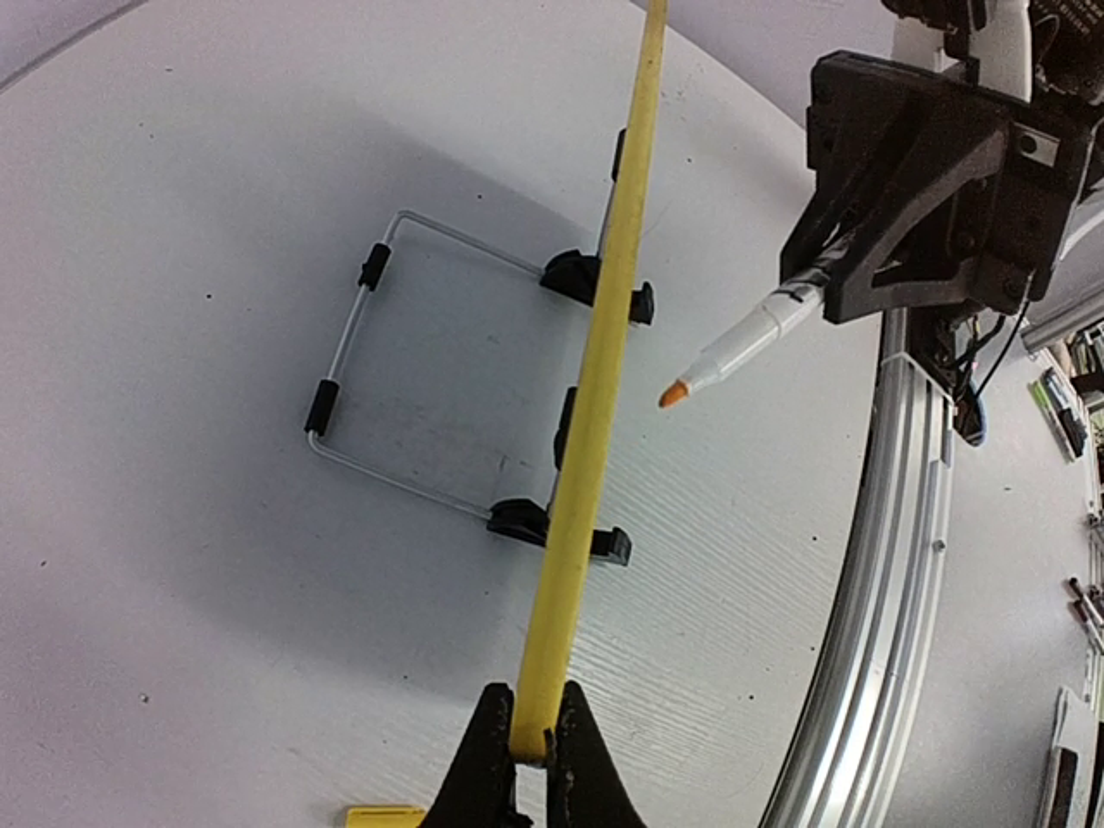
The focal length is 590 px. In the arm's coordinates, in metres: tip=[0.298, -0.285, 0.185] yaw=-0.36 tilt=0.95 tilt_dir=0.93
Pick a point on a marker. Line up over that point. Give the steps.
Marker: pixel (787, 306)
Going straight down, the gripper lands at: (398, 675)
Error right in the image ≈ 0.056 m
Error up in the image ≈ 0.084 m
Image right, in the arm's axes = (cos(yaw), sin(yaw)) = (cos(-0.36), sin(-0.36)) = (0.936, -0.352)
Image up, in the arm's axes = (-sin(yaw), cos(yaw)) = (0.352, 0.936)
Move = error right × image right + error up × image up = 0.056 × (0.936, -0.352) + 0.084 × (0.352, 0.936) = (0.082, 0.059) m
Goal = tip + move = (0.298, -0.285) + (0.082, 0.059) = (0.380, -0.226) m
Distance to move = √(0.082² + 0.059²) = 0.101 m
Lined up before moving (within 0.02 m)? 0.101 ≥ 0.02, so no
